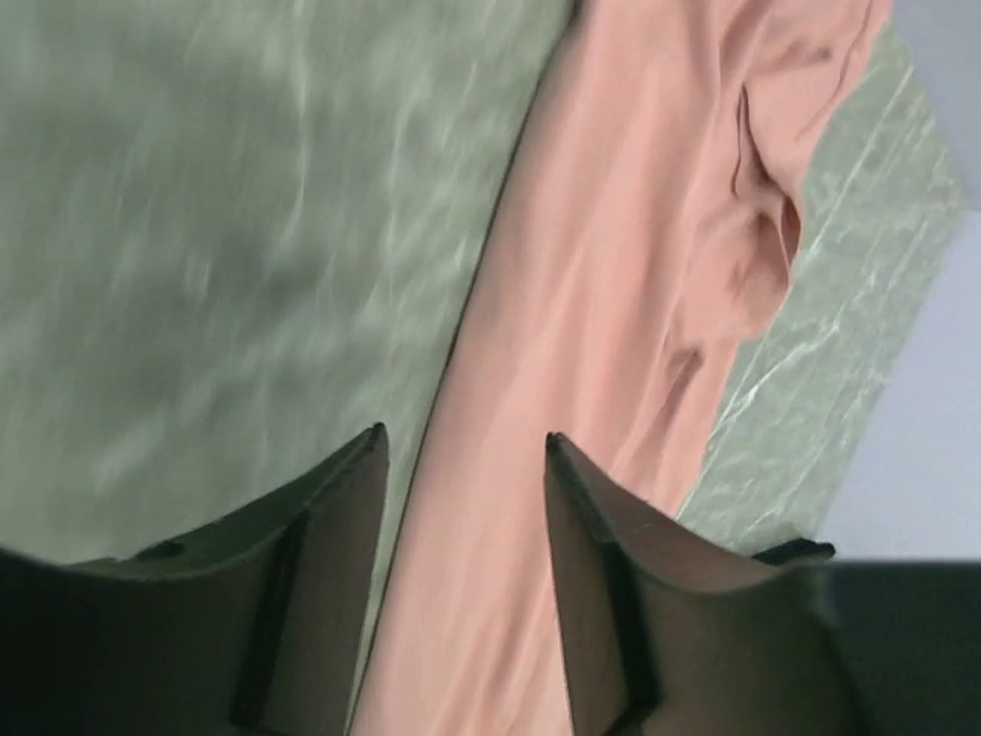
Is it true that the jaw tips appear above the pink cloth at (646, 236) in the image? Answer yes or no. No
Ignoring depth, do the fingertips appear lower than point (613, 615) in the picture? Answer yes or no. No
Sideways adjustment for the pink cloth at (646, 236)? 8.0 centimetres right
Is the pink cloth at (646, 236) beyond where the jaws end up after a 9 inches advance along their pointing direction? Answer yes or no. No
